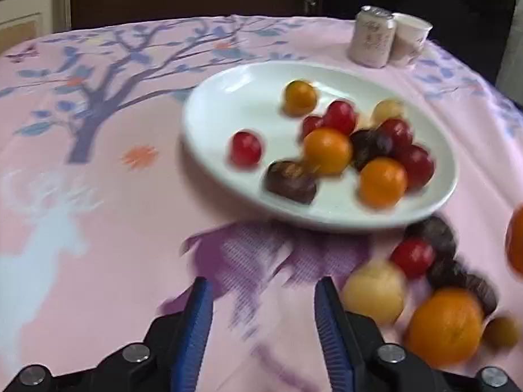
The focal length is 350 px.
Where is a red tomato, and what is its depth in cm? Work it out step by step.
Pixel: (243, 146)
Endpoints: (246, 130), (246, 167)
Size in the image = 167 − 130 = 37 px
Actual size ≈ 3.0 cm
Distance = focal length × actual size ÷ size in the image = 350 × 3.0 ÷ 37 = 28.4 cm
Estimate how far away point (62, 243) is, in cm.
22.6
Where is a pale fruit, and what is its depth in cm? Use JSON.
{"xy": [373, 293], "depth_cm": 19.6}
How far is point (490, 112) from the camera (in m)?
0.425
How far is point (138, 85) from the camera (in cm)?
39.2
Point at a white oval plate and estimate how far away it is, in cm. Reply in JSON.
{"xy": [240, 98], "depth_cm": 35.9}
